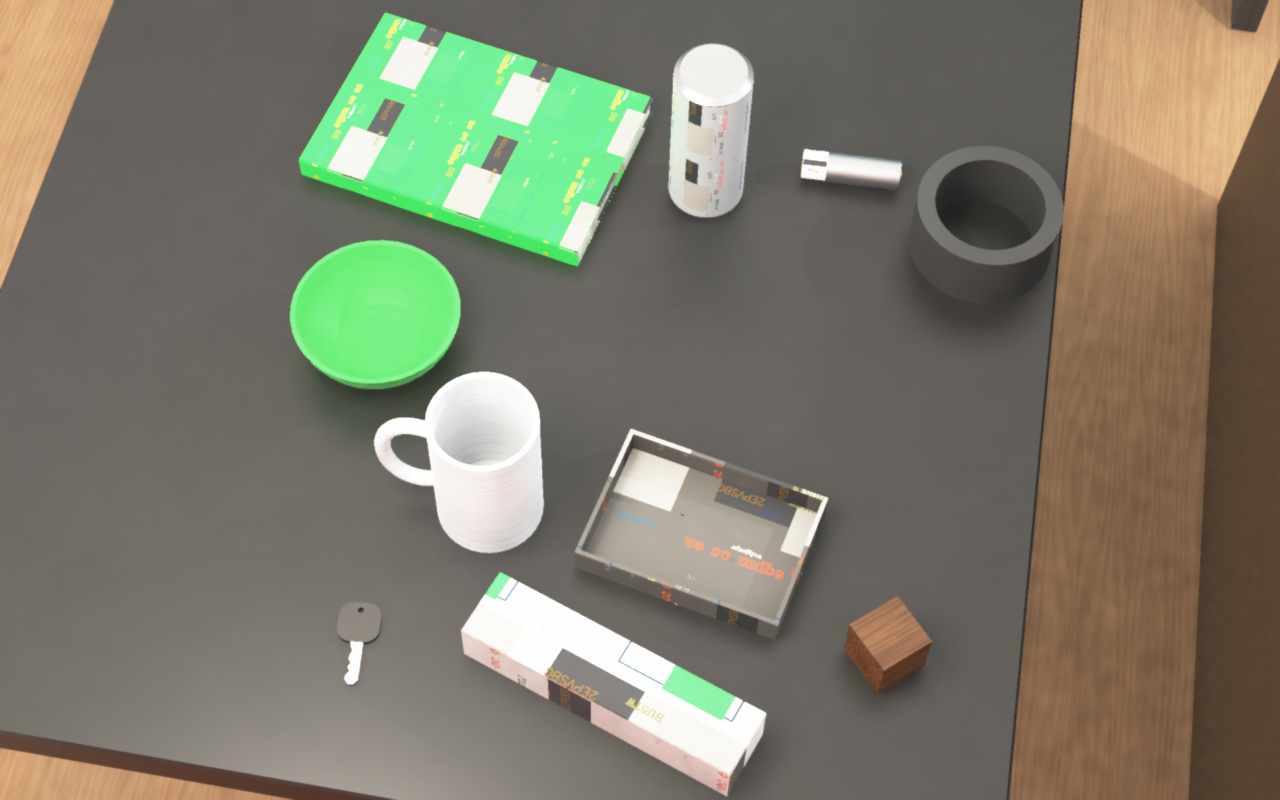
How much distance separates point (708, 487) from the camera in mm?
1408

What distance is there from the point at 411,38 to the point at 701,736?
589mm

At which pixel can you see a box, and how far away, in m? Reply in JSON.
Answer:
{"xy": [613, 683], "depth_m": 1.300}

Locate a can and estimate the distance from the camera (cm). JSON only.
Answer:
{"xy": [709, 129], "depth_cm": 142.9}

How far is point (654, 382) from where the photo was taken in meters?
1.452

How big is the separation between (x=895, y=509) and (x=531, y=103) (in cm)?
40.3

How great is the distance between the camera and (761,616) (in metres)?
1.341

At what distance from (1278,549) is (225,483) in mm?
947

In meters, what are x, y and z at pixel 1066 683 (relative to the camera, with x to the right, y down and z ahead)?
(0.424, 0.282, 2.132)

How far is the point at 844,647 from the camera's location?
1352mm

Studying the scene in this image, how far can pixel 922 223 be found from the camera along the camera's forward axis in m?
1.465

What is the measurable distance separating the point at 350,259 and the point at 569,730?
36.2 cm

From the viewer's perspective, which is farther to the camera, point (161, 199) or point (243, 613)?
point (161, 199)

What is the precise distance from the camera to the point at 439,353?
4.630ft

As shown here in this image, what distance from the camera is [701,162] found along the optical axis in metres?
1.462

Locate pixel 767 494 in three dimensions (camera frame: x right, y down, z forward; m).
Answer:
(0.083, 0.062, 1.405)

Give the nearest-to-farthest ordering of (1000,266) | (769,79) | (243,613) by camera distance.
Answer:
(243,613) < (1000,266) < (769,79)

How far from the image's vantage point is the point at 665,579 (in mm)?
1374
